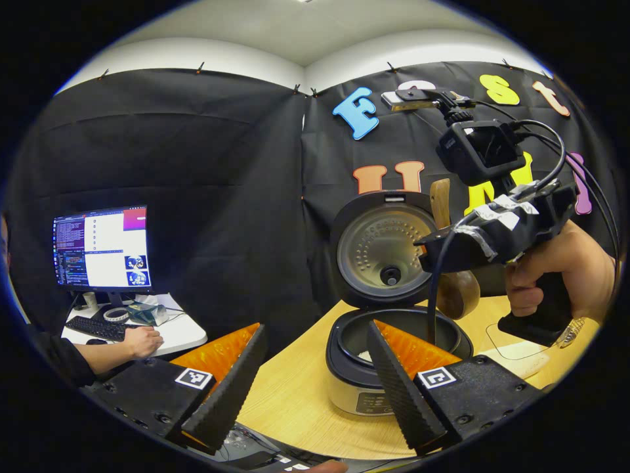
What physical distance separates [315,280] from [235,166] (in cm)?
69.2

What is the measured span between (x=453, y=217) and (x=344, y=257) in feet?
1.805

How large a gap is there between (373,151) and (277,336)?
1094 mm

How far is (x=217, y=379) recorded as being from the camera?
0.215ft

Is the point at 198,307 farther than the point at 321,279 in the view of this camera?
No

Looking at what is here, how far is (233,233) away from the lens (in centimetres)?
82.4

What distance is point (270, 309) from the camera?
0.904 m

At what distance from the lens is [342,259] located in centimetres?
35.2

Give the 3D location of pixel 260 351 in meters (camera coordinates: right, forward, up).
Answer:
(-0.038, 0.118, -0.088)

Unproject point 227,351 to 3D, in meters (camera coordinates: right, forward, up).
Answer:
(-0.052, 0.097, -0.075)

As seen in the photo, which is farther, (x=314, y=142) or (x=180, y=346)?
(x=314, y=142)

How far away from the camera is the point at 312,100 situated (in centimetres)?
101.3

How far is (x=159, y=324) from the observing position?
0.400 meters

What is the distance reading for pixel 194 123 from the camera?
64.3 cm

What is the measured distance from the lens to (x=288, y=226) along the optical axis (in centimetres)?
96.3

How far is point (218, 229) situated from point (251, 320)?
48.4cm

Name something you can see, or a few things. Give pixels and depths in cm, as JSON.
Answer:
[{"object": "rice cooker", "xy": [351, 377], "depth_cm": 18.7}, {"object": "wooden table", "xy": [296, 394], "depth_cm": 26.6}]

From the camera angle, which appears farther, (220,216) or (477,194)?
(220,216)
